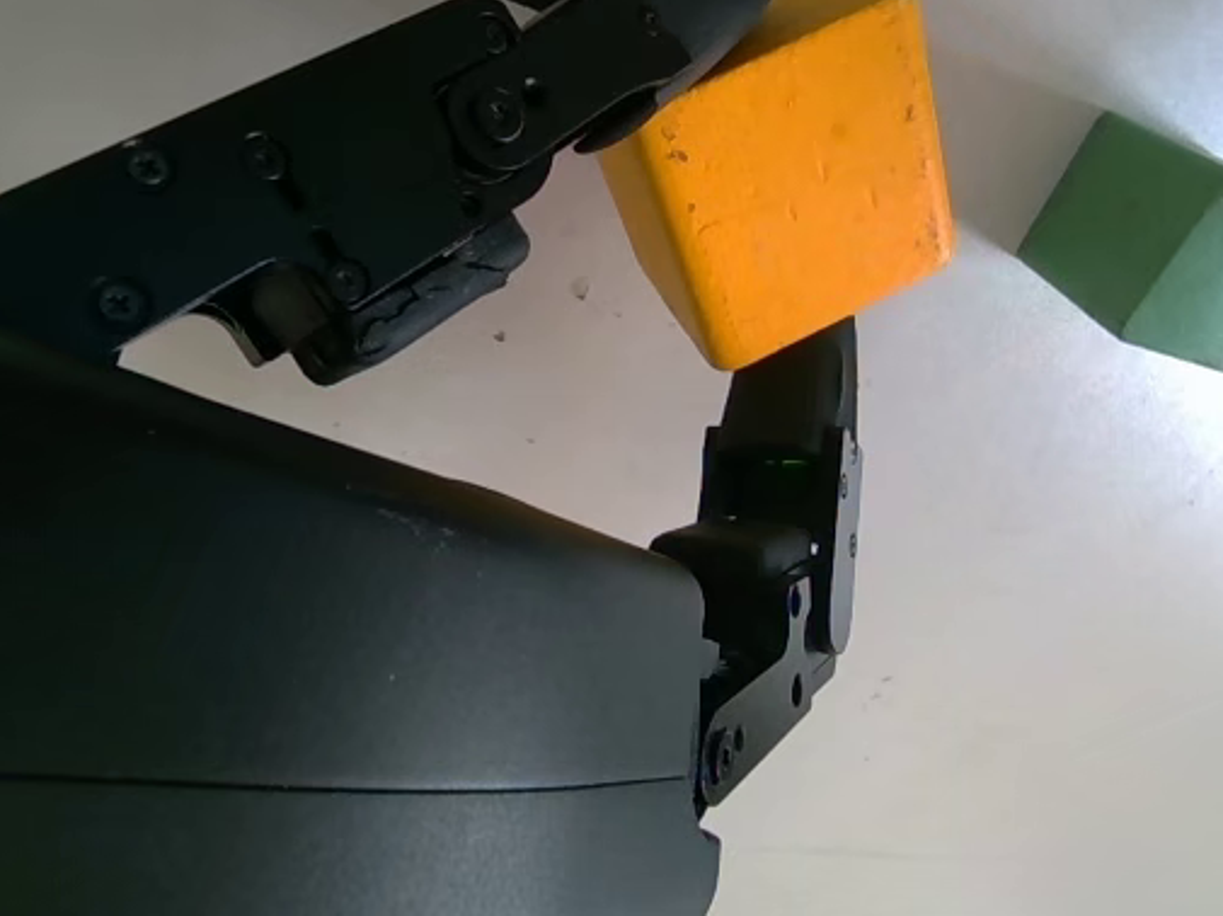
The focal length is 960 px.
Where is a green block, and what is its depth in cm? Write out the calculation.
Position in the image: (1175, 248)
Edges: (1138, 343), (1219, 164)
Size in the image = √((1219 − 1138)² + (343 − 164)²) = 196 px
Real size ≈ 4.5 cm
Distance from the camera = focal length × real size / size in the image = 960 × 4.5 / 196 = 22.0 cm
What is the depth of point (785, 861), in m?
0.394
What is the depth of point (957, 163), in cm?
25.3
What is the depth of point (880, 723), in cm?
36.5
